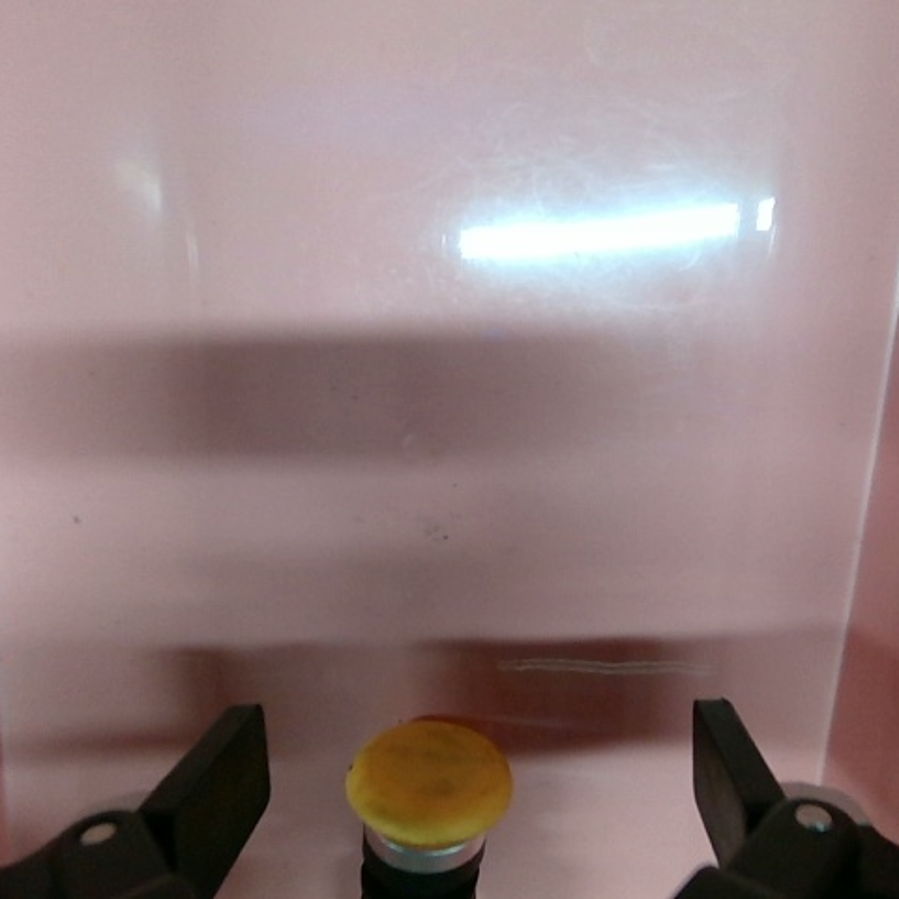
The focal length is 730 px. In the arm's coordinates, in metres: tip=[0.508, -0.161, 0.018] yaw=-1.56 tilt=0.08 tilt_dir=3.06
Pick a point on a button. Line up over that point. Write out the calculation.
Button: at (427, 791)
Where the gripper would land: (486, 665)
Gap right in the picture ≈ -0.012 m
Gap up in the picture ≈ -0.017 m
Picture right, in the arm's axes = (cos(yaw), sin(yaw)) = (cos(-1.56), sin(-1.56)) = (0.011, -1.000)
Picture up, in the arm's axes = (-sin(yaw), cos(yaw)) = (1.000, 0.011)
Move = gap right × picture right + gap up × picture up = -0.012 × (0.011, -1.000) + (-0.017) × (1.000, 0.011) = (-0.017, 0.012) m
Goal = tip + move = (0.508, -0.161) + (-0.017, 0.012) = (0.491, -0.149) m
Length of the move = √((-0.017)² + 0.012²) = 0.021 m
Lined up to begin with (within 0.02 m)? 0.021 ≥ 0.02, so no
